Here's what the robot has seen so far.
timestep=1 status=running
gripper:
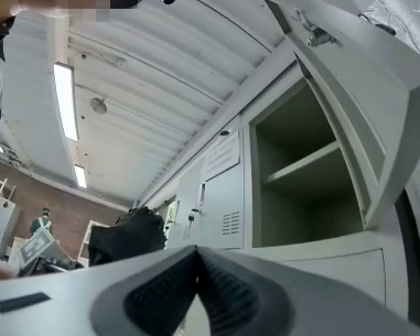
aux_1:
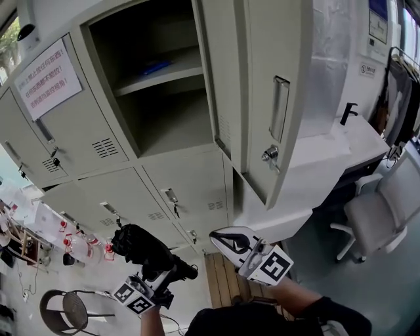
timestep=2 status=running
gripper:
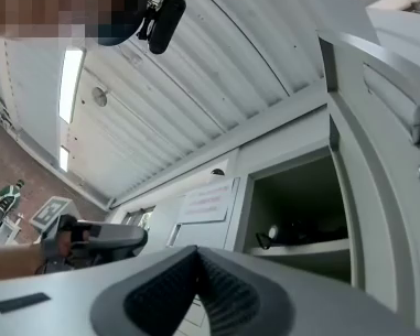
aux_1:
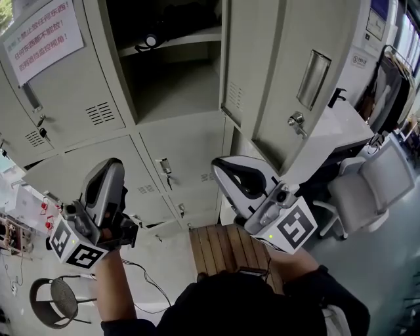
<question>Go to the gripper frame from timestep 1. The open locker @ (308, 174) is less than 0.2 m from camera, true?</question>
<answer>Nope</answer>
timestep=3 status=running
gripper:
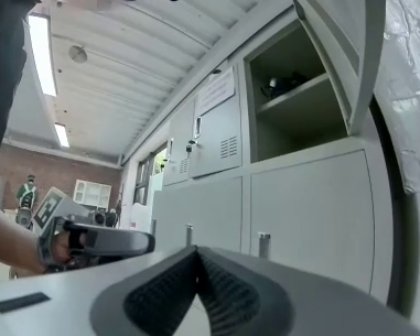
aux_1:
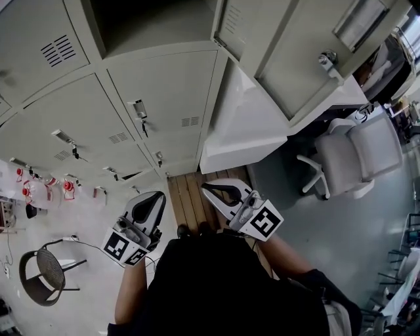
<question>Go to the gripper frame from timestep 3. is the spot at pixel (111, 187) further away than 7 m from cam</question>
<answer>Nope</answer>
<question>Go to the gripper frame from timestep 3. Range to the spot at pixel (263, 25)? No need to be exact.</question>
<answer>1.1 m</answer>
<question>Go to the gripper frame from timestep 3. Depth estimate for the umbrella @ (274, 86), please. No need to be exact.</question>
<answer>0.4 m</answer>
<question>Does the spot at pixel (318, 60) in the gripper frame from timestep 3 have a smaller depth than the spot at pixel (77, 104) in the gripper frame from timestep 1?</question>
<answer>Yep</answer>
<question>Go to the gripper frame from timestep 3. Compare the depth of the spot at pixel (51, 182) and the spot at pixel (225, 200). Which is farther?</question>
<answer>The spot at pixel (51, 182)</answer>
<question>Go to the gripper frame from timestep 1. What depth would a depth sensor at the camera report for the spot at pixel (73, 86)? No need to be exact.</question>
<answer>1.2 m</answer>
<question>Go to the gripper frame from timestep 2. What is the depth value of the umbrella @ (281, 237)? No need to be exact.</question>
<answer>0.3 m</answer>
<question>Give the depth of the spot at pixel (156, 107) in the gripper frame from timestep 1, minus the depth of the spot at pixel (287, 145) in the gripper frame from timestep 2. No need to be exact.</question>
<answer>0.7 m</answer>
